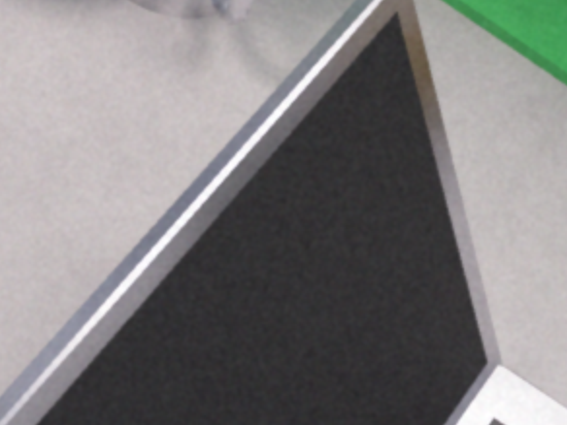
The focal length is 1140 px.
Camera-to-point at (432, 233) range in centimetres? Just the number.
40.6
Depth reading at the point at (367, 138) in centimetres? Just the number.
36.0
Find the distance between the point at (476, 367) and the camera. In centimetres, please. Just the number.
46.0
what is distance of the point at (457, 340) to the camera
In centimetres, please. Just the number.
44.1
